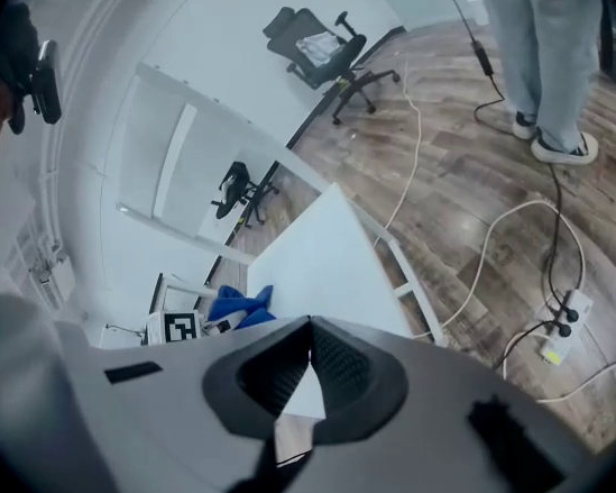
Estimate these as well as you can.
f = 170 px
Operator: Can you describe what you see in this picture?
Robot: A tilted wide-angle view past a dark gripper shows a white table with something blue at its edge, black office chairs by a white wall, cables and a power strip on the floor, and the legs of a person standing nearby.
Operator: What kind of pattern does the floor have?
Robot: Wood-grain planks
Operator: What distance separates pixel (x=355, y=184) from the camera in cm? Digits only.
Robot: 91.1
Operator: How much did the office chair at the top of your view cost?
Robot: I can't tell the chair's price from a photo.
